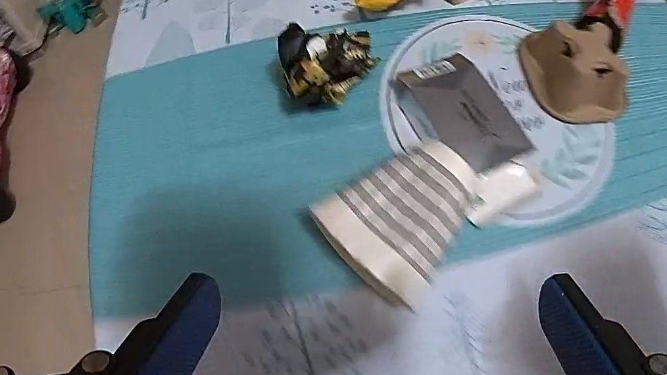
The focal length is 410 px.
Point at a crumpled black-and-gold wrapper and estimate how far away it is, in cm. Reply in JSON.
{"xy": [324, 63], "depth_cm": 27.2}
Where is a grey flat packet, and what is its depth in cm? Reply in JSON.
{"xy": [466, 109], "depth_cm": 28.9}
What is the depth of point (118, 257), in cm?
25.8
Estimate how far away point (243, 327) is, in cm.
24.3
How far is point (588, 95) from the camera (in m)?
0.302
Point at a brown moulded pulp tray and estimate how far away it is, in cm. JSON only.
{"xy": [574, 76], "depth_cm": 29.1}
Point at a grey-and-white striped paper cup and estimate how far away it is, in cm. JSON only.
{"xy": [390, 222], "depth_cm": 22.7}
